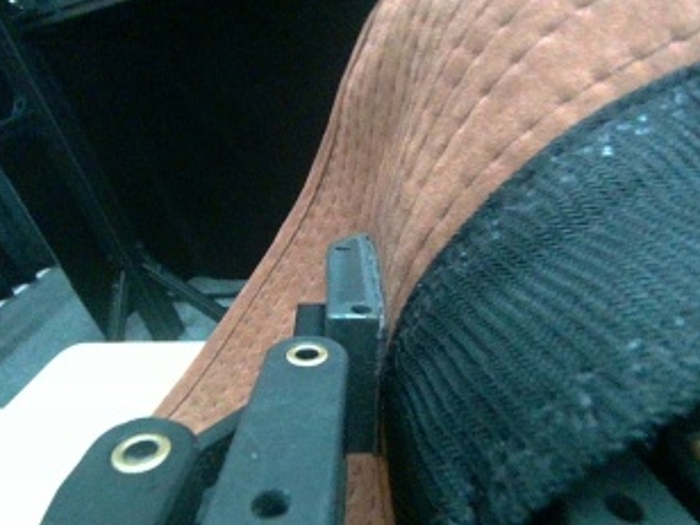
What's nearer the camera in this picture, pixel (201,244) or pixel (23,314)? pixel (201,244)
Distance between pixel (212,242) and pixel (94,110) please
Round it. ~0.5m
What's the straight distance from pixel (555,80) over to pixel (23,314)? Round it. ~2.4m
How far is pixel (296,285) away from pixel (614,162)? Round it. ~0.1m
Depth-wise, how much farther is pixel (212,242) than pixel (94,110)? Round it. ~0.2m
